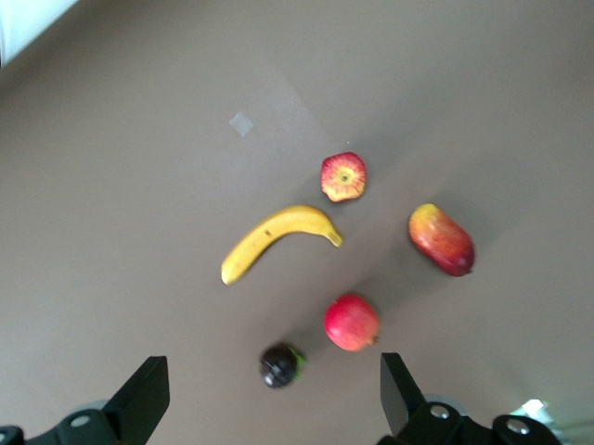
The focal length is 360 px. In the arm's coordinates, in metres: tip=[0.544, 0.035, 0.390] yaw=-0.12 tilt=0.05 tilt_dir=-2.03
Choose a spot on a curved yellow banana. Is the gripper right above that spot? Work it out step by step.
Curved yellow banana: at (298, 218)
Spot straight below the gripper: (297, 233)
Offset right in the image: about 0.002 m
Offset up in the image: about 0.025 m
Image right, in the arm's axes = (cos(yaw), sin(yaw)) = (cos(-0.12), sin(-0.12)) = (0.993, -0.120)
Image up, in the arm's axes = (-sin(yaw), cos(yaw)) = (0.120, 0.993)
Move = offset right * image right + offset up * image up = 0.002 * (0.993, -0.120) + 0.025 * (0.120, 0.993) = (0.005, 0.025) m
Target = tip + move = (0.544, 0.035) + (0.005, 0.025) = (0.549, 0.060) m
Distance to move = sqrt(0.005^2 + 0.025^2) = 0.025 m
Lined up (within 0.02 m)? 0.025 >= 0.02, so no
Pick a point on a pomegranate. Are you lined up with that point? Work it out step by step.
Pomegranate: at (351, 322)
Spot straight below the gripper: (297, 233)
Offset right in the image: about 0.075 m
Offset up in the image: about -0.118 m
Image right, in the arm's axes = (cos(yaw), sin(yaw)) = (cos(-0.12), sin(-0.12)) = (0.993, -0.120)
Image up, in the arm's axes = (-sin(yaw), cos(yaw)) = (0.120, 0.993)
Move = offset right * image right + offset up * image up = 0.075 * (0.993, -0.120) + (-0.118) * (0.120, 0.993) = (0.060, -0.126) m
Target = tip + move = (0.544, 0.035) + (0.060, -0.126) = (0.604, -0.091) m
Distance to move = sqrt(0.060^2 + (-0.126)^2) = 0.140 m
Lined up (within 0.02 m)? 0.140 >= 0.02, so no
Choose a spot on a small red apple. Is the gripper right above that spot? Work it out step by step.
Small red apple: at (343, 169)
Spot straight below the gripper: (297, 233)
Offset right in the image: about 0.065 m
Offset up in the image: about 0.094 m
Image right, in the arm's axes = (cos(yaw), sin(yaw)) = (cos(-0.12), sin(-0.12)) = (0.993, -0.120)
Image up, in the arm's axes = (-sin(yaw), cos(yaw)) = (0.120, 0.993)
Move = offset right * image right + offset up * image up = 0.065 * (0.993, -0.120) + 0.094 * (0.120, 0.993) = (0.076, 0.086) m
Target = tip + move = (0.544, 0.035) + (0.076, 0.086) = (0.620, 0.121) m
Distance to move = sqrt(0.076^2 + 0.086^2) = 0.115 m
Lined up (within 0.02 m)? 0.115 >= 0.02, so no
